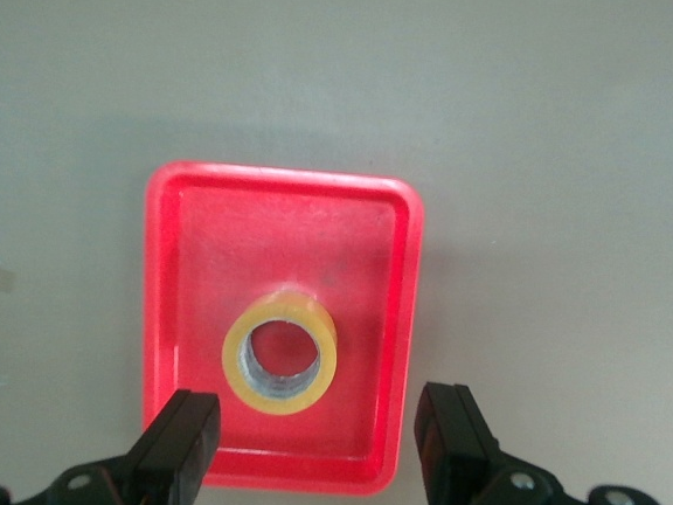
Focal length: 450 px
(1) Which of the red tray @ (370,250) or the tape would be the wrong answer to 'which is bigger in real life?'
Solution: The tape.
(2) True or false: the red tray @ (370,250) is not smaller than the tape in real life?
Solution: True.
